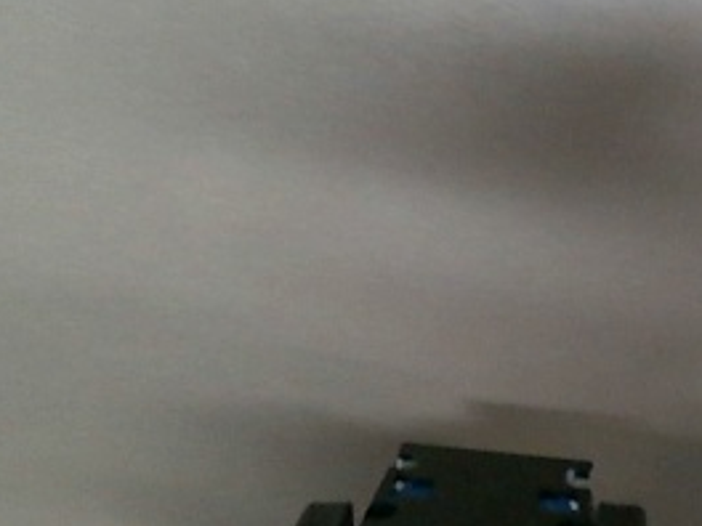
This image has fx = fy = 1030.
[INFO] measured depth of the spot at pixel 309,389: 8.4 in
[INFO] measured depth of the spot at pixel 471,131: 7.5 in
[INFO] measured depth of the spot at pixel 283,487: 8.6 in
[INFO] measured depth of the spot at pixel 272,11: 7.7 in
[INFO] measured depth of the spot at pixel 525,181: 7.5 in
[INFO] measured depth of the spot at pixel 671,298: 7.4 in
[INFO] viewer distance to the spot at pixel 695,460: 7.6 in
